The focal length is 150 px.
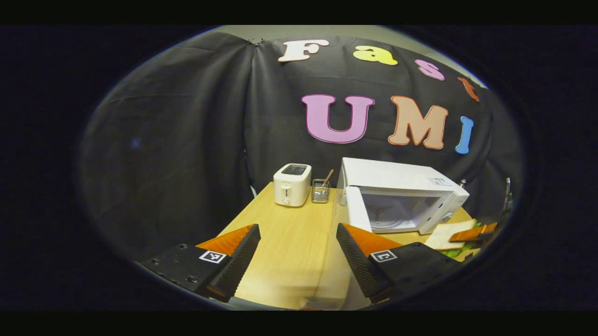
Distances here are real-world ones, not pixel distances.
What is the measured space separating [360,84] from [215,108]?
2.236 feet

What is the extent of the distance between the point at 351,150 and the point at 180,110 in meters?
0.772

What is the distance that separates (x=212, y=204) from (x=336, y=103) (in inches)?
31.15

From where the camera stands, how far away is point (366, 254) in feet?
0.258

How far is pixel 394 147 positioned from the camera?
613mm

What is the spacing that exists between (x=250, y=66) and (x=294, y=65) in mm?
254

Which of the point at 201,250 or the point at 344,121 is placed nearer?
the point at 201,250

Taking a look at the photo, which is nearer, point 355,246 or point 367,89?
point 355,246

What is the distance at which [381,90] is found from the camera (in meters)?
0.548

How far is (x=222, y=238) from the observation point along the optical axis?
0.098 m

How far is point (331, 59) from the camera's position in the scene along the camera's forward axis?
0.540m

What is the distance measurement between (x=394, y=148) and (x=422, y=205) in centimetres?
35.1

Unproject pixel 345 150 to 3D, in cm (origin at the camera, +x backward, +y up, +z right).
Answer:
(-69.0, 11.1, 22.4)

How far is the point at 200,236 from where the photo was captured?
0.519 meters

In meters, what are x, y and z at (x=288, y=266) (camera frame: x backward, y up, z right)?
(-0.323, -0.296, -0.030)

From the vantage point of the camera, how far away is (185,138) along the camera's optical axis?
0.435 meters

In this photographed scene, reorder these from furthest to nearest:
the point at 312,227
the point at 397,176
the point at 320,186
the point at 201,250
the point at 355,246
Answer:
the point at 320,186, the point at 312,227, the point at 397,176, the point at 355,246, the point at 201,250

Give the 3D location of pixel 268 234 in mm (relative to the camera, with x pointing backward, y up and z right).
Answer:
(-446, -245, -103)

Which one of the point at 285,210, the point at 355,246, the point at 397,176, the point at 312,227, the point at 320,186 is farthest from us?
the point at 320,186

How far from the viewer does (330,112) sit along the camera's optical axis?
25.13 inches

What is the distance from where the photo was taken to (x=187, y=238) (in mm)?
443

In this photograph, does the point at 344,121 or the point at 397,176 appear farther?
the point at 344,121

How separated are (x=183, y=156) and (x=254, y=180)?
1.490 feet
